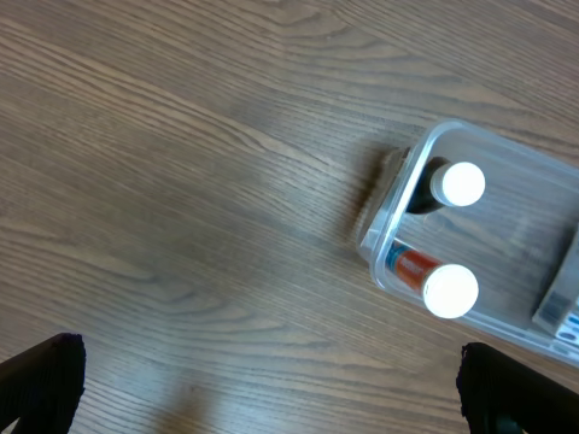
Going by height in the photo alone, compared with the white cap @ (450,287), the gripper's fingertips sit lower.
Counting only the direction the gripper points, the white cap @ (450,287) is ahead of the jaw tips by 0.125 metres.
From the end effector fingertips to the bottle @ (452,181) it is 0.211 metres.
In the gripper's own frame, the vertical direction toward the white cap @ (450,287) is down.
